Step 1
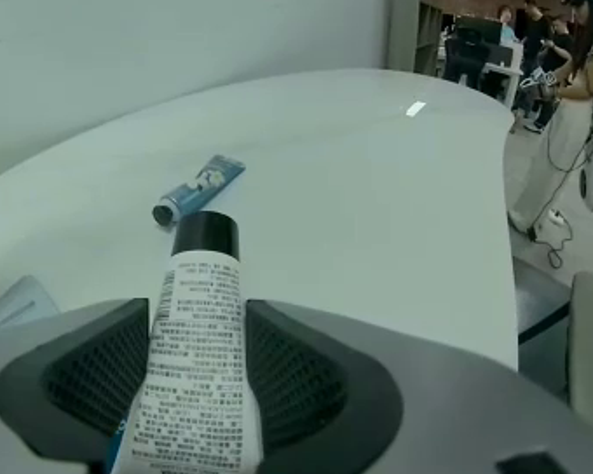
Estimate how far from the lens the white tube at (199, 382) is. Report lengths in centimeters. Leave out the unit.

9.1

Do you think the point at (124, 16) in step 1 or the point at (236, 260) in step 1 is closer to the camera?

point at (236, 260) in step 1

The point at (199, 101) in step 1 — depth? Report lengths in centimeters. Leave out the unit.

41.7

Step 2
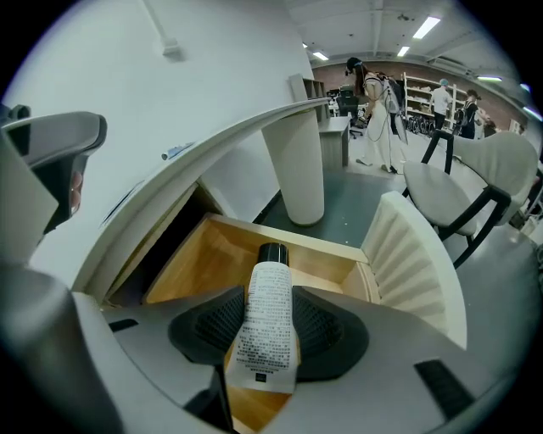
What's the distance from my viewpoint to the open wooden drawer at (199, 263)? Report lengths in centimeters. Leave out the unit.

25.9

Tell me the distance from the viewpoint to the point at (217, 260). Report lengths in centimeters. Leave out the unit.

29.2

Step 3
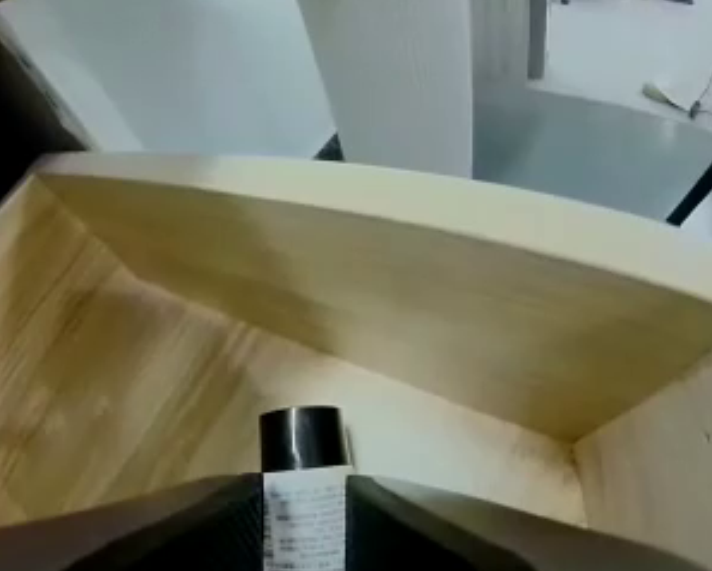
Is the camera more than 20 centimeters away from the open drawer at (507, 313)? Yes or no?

No.

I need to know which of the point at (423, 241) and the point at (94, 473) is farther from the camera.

point at (94, 473)

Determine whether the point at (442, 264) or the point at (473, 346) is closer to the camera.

point at (442, 264)

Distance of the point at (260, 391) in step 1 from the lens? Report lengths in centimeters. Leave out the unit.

9.7

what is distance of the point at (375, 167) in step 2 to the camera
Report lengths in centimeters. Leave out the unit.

149.2

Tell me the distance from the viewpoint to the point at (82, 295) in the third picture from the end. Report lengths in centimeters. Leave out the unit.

14.0

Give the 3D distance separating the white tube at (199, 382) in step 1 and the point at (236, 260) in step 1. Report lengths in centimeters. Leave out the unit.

5.1

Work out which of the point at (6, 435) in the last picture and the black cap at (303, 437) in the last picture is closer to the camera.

black cap at (303, 437) in the last picture

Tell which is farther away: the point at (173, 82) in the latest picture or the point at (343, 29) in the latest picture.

point at (173, 82) in the latest picture

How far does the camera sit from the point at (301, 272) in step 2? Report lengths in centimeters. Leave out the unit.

22.5

